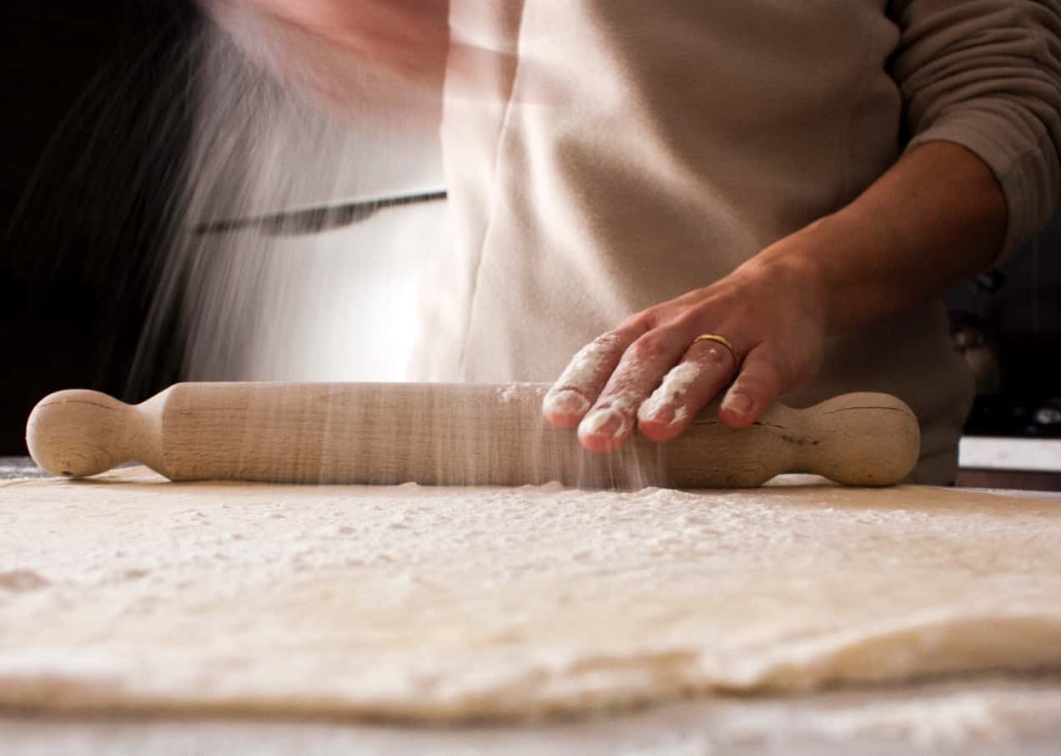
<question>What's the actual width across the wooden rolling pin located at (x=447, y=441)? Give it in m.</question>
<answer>About 0.043 metres</answer>
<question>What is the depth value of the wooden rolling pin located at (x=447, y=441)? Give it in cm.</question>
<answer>About 63.3 centimetres</answer>
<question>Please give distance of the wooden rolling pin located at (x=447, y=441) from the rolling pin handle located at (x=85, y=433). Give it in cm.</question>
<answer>About 17.6 centimetres</answer>
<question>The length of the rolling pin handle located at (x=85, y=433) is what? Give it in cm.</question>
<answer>About 6.4 centimetres</answer>
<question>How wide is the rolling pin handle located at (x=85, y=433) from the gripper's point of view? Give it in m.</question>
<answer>About 0.042 metres</answer>
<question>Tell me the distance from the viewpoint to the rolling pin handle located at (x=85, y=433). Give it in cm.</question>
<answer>About 64.6 centimetres</answer>
